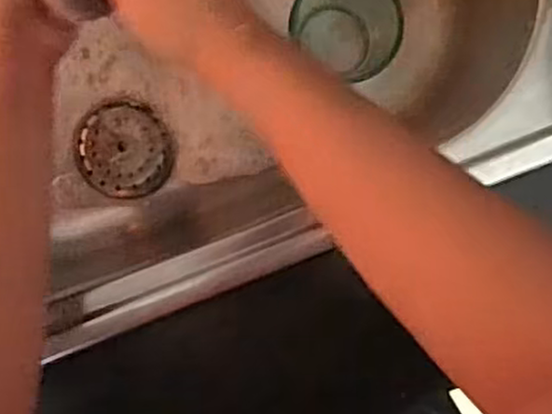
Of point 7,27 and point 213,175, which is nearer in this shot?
point 7,27

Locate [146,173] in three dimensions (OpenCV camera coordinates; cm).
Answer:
(-9.9, -2.5, 55.4)

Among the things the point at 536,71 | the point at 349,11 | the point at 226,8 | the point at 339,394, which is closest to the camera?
the point at 226,8

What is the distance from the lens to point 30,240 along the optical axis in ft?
1.239

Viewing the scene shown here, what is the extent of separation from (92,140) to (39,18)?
161 mm

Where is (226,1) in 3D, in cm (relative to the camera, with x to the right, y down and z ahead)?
(-2.4, -9.9, 35.1)

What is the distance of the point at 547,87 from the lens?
0.422m

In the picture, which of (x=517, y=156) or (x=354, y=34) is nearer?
(x=517, y=156)

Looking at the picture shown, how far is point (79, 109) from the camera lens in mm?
545

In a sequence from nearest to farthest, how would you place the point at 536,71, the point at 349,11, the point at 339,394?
1. the point at 536,71
2. the point at 349,11
3. the point at 339,394

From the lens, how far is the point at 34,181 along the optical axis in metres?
0.387

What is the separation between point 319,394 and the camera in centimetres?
61.0

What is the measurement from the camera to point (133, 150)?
551mm

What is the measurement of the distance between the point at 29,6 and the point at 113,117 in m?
0.162

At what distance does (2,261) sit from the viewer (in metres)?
0.363

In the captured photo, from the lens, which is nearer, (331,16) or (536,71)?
(536,71)

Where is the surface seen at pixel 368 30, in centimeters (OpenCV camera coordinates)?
(6.9, -13.2, 54.3)

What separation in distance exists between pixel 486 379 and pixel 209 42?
0.680 feet

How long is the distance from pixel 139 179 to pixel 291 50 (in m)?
0.230

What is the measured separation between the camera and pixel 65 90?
0.541m

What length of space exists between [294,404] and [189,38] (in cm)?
36.5

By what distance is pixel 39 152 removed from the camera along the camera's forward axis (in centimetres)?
39.3

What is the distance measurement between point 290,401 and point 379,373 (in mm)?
78
